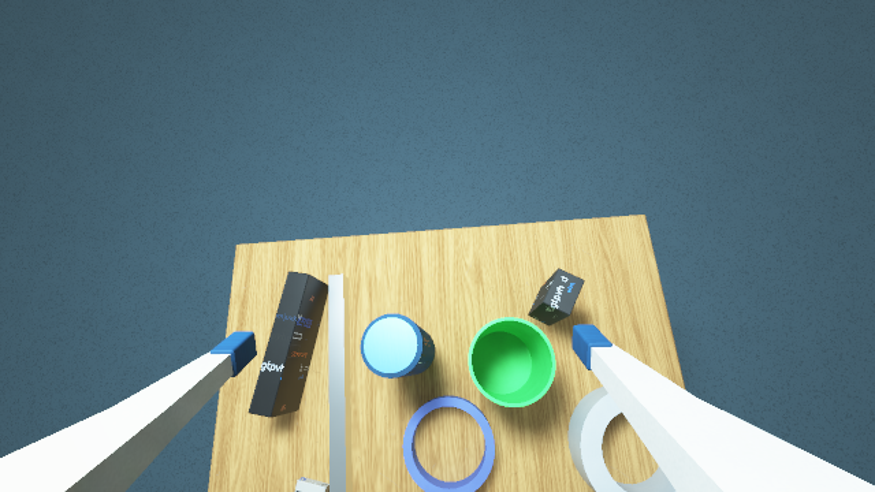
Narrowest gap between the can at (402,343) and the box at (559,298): 4.5 in
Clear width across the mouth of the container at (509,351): 2.7 in
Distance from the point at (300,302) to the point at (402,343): 5.8 in
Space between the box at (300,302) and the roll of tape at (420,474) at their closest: 5.0 in
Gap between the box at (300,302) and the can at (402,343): 3.6 in
